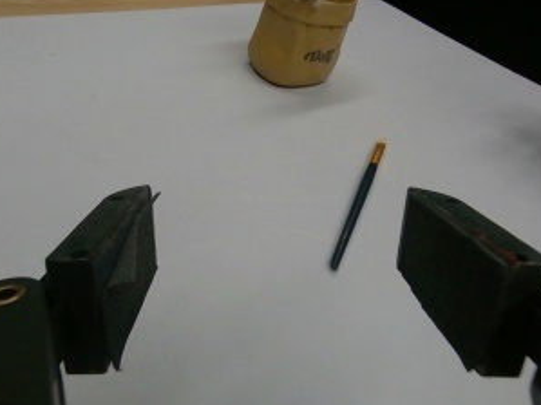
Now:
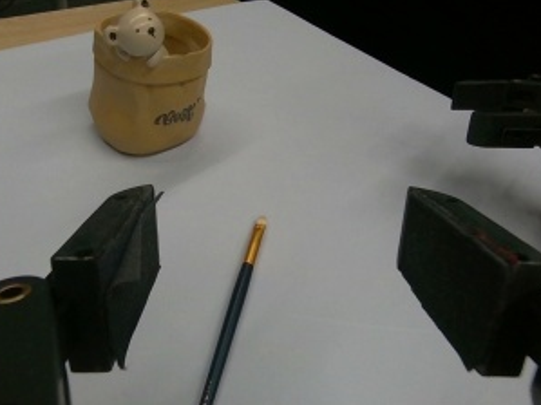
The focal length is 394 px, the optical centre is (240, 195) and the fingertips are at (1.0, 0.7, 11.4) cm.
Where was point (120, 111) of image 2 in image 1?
[280, 45]
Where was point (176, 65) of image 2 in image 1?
[331, 11]
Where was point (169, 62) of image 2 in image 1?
[327, 7]
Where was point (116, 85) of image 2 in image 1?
[282, 24]
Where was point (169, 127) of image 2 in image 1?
[312, 64]
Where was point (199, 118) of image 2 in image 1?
[333, 65]
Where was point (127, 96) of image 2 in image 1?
[289, 33]
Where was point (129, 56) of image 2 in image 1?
out of view
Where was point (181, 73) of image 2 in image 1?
[333, 18]
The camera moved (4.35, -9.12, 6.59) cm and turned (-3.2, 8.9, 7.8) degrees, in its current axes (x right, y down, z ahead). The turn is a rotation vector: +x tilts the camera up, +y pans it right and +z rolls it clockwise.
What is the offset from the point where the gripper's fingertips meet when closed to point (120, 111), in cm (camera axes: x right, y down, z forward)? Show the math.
In image 1: (280, 45)
Lens distortion: small
Without the rotation = (280, 45) rotated by (3.2, -8.9, -7.8) degrees = (196, 19)
Shift in y = 19 - 111 = -92 px
Pixels from centre = 19 - 195 = -176 px
Depth = (focal length * move down - pixels from centre * move ahead) / shift = (394 * (-9.12) - (-176) * 6.59) / (-92) = (-3593.28 - (-1159.84)) / (-92) = -2433.44 / (-92) = 26.5 cm
Right of the camera = (x - centre x) * depth / focal length = (120 - 240) * 26.5 / 394 = -8.1 cm
Down from the camera = (y - centre y) * depth / focal length = (111 - 195) * 26.5 / 394 = -5.6 cm
From the fingertips = (right, down, depth) - fingertips = (-8.1, -5.6, 26.5) - (1.0, 0.7, 11.4) = (-9.1, -6.3, 15.1) cm
Would the fingertips close on that exact spot? no
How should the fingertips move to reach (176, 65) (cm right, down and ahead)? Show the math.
In image 1: (331, 11)
Lens distortion: small
Without the rotation = (331, 11) rotated by (3.2, -8.9, -7.8) degrees = (243, -19)
Shift in y = -19 - 65 = -84 px
Pixels from centre = -19 - 195 = -214 px
Depth = (focal length * move down - pixels from centre * move ahead) / shift = (394 * (-9.12) - (-214) * 6.59) / (-84) = (-3593.28 - (-1410.26)) / (-84) = -2183.02 / (-84) = 26.0 cm
Right of the camera = (x - centre x) * depth / focal length = (176 - 240) * 26.0 / 394 = -4.2 cm
Down from the camera = (y - centre y) * depth / focal length = (65 - 195) * 26.0 / 394 = -8.6 cm
From the fingertips = (right, down, depth) - fingertips = (-4.2, -8.6, 26.0) - (1.0, 0.7, 11.4) = (-5.2, -9.3, 14.6) cm
Would the fingertips close on that exact spot? no
